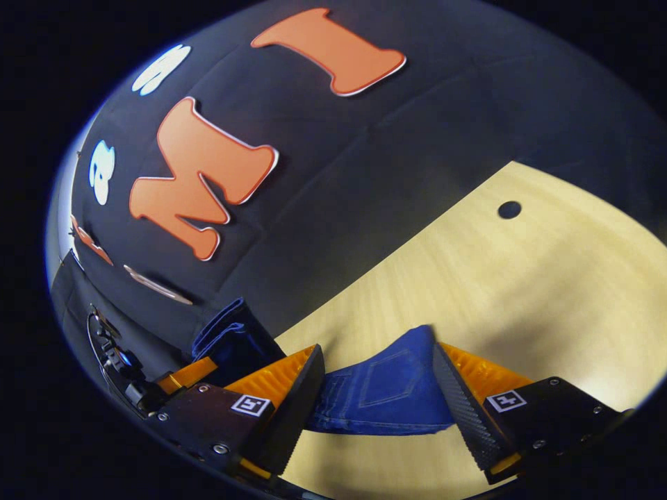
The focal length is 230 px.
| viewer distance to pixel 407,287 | 45 cm |
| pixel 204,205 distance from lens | 43 cm |
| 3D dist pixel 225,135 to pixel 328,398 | 60 cm |
